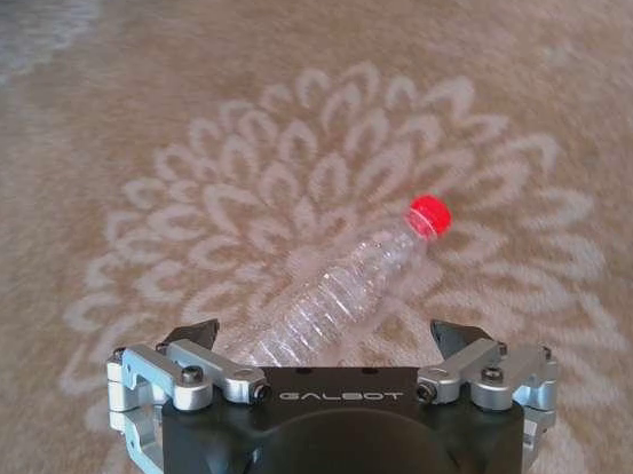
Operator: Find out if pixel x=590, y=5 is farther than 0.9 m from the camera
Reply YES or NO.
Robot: NO.
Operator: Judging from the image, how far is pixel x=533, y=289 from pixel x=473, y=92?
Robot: Close to 0.194 m.
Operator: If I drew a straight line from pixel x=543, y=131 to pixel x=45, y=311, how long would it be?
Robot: roughly 0.475 m
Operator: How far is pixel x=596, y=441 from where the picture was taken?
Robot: It's roughly 0.276 m from the lens.
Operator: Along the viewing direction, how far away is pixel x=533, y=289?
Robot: Pixel x=533, y=289 sits about 0.324 m away.
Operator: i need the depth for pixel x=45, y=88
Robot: 0.574 m, roughly.
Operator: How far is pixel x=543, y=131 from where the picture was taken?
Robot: The depth is 0.380 m.
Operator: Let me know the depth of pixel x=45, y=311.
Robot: 0.410 m.
